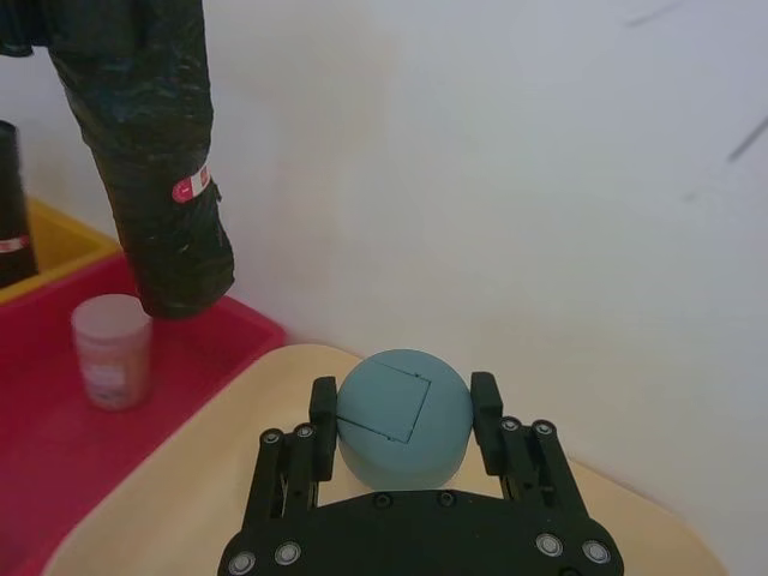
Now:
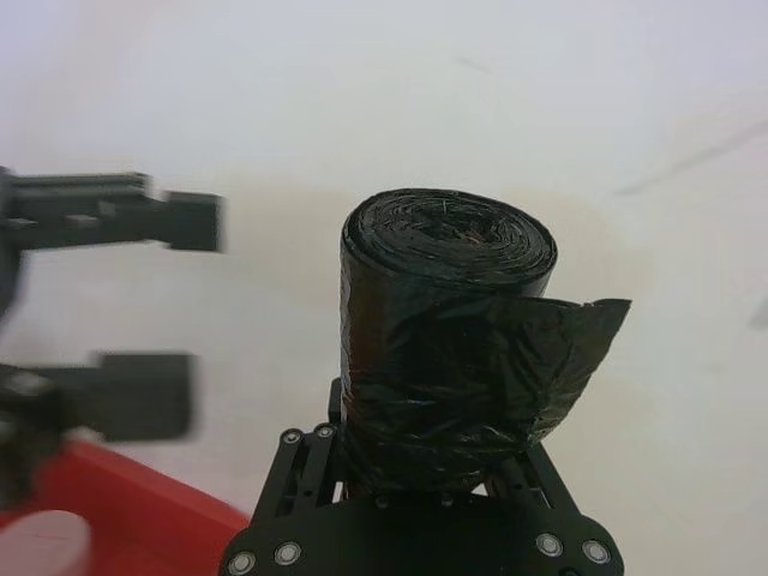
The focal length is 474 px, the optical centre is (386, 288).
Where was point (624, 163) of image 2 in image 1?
out of view
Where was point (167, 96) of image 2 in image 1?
out of view
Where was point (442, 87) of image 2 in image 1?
out of view
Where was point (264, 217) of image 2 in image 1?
[315, 39]
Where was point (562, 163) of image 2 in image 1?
out of view
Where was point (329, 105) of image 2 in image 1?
out of view
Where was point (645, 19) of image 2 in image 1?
out of view
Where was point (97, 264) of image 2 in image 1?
hidden
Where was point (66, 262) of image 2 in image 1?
hidden
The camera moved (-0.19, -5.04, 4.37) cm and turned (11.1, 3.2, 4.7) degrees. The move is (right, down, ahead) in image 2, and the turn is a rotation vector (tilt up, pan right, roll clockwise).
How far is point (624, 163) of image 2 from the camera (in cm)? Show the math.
In image 1: out of view, so can't triangulate
Depth by eye ~ 19.7 cm
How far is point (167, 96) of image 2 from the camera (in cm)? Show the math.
In image 1: out of view, so can't triangulate
Depth by eye ~ 25.9 cm
